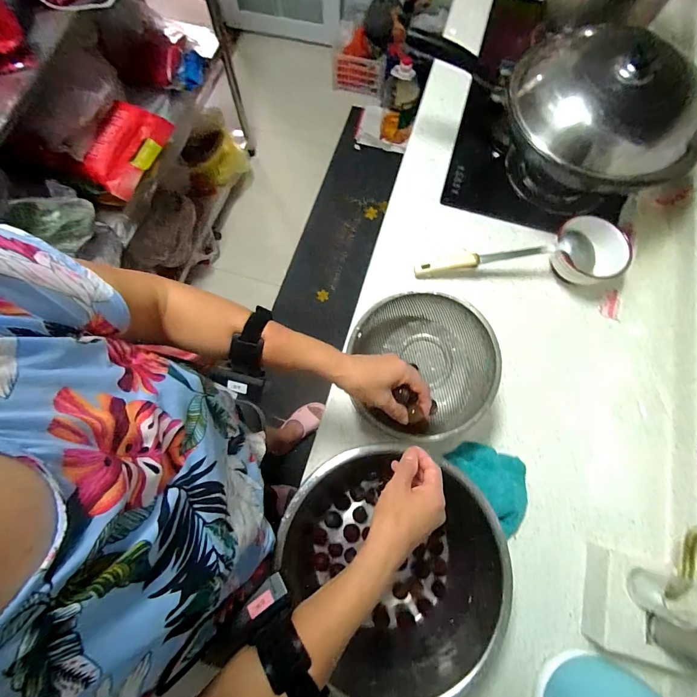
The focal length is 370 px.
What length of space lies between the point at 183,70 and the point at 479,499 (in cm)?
148.1

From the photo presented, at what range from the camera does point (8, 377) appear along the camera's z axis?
0.708 feet

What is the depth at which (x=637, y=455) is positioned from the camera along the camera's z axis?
2.070 ft

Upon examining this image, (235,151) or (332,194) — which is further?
(332,194)

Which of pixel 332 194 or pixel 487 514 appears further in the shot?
pixel 332 194

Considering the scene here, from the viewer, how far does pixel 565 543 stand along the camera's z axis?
56.3 cm

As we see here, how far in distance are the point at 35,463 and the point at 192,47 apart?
57.44 inches

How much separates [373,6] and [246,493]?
2.445 meters

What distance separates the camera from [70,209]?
0.868 meters

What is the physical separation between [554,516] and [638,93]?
2.249ft

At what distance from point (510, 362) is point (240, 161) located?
1.540 metres

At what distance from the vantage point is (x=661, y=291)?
27.89 inches

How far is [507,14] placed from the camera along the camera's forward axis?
3.319ft

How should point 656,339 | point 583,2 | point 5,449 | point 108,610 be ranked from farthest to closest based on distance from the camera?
point 583,2, point 656,339, point 108,610, point 5,449

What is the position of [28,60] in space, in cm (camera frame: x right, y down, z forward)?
(-64.1, -57.7, 73.6)

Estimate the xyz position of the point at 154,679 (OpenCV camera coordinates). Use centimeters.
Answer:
(-13.8, 23.5, 26.1)

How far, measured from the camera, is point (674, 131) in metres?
0.599

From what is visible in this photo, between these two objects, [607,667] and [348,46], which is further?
[348,46]

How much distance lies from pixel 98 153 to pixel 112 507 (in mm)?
1045

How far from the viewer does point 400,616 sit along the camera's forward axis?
0.517 m

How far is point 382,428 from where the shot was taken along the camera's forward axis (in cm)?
55.5

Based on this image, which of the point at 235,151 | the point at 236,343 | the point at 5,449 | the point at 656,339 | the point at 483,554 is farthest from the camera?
the point at 235,151

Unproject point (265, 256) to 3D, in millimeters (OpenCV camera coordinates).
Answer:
(-417, -459, 1843)
